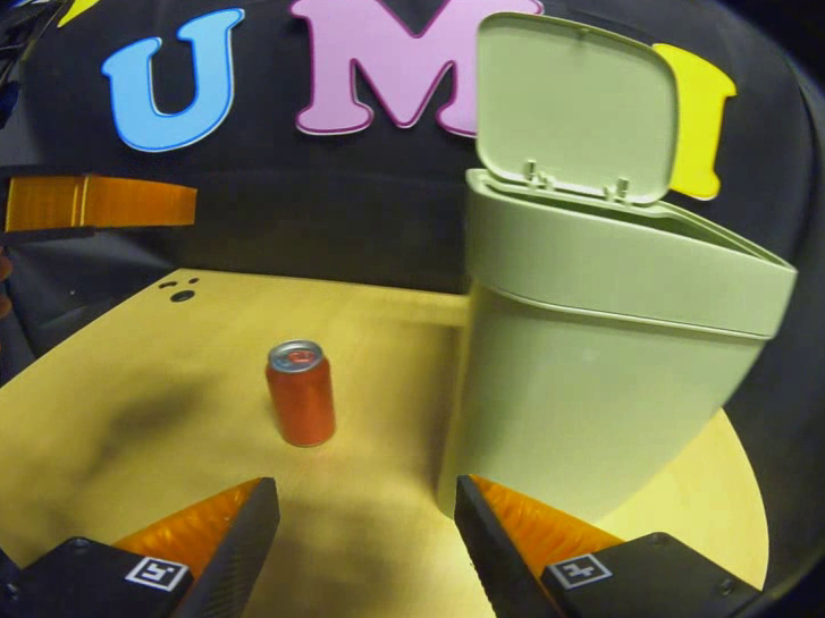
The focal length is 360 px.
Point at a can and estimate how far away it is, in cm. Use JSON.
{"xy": [296, 372], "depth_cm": 31.2}
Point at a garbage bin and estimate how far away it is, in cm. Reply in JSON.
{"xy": [629, 301], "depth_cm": 12.4}
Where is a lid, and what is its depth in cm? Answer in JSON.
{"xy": [598, 100], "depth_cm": 19.4}
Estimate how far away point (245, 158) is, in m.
0.523
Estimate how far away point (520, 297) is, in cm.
14.3
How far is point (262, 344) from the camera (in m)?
0.546
